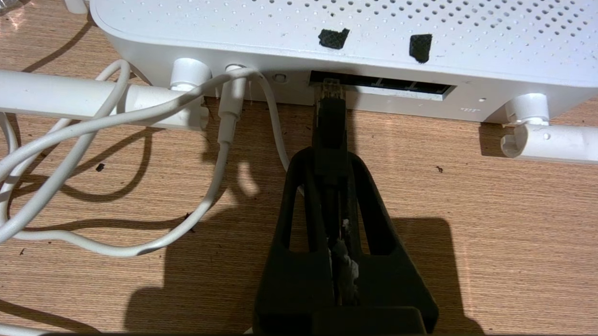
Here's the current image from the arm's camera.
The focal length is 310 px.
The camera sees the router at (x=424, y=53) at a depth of one hundred seven millimetres.
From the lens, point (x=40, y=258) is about one hundred fourteen millimetres away.
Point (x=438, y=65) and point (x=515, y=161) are sixty-six millimetres apart.
